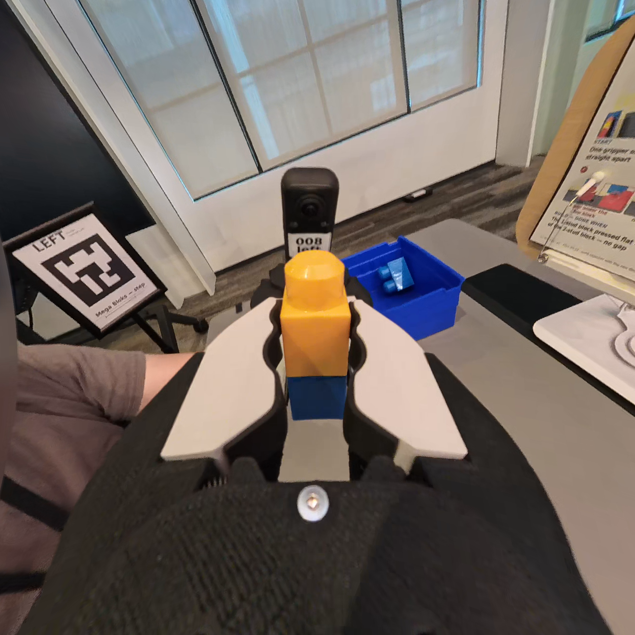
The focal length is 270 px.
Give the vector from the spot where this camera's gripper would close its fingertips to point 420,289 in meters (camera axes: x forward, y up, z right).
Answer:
(0.404, 0.050, 0.214)

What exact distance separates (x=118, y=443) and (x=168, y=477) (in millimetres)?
18

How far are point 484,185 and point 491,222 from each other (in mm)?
841

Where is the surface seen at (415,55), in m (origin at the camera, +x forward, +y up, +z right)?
(2.367, 2.332, 0.871)

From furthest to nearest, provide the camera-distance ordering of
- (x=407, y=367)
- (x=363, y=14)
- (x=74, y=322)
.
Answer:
(x=74, y=322) → (x=363, y=14) → (x=407, y=367)

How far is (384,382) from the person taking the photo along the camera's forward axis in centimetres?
8.2

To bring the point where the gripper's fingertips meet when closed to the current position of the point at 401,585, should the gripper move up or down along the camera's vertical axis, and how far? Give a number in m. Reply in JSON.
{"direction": "down", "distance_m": 0.047}

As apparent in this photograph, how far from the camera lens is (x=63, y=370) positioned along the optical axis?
0.352 metres

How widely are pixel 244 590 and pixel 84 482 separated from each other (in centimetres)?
43.4

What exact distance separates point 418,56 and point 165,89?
2184 mm

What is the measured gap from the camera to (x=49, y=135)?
1.001 meters

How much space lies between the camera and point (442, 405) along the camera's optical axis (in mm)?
74

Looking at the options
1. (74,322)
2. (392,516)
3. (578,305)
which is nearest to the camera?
(392,516)

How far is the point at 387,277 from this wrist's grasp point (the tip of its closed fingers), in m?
0.455

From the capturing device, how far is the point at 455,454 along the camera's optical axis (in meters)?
0.062

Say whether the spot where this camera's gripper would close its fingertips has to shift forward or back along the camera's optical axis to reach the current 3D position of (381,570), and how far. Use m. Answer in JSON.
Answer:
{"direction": "back", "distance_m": 0.103}

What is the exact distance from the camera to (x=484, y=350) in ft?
1.362

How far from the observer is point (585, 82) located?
287mm

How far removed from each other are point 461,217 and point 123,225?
2407 mm

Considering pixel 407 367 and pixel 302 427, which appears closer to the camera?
pixel 407 367

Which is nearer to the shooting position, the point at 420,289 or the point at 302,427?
the point at 302,427

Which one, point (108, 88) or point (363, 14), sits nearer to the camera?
point (108, 88)

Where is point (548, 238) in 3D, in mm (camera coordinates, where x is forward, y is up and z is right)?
(316, 93, 274)

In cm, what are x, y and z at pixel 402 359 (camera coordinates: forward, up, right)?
(9.1, -1.4, 2.9)

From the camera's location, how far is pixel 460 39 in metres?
2.370

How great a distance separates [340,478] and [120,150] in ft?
8.634

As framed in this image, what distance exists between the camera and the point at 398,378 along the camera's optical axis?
0.083 metres
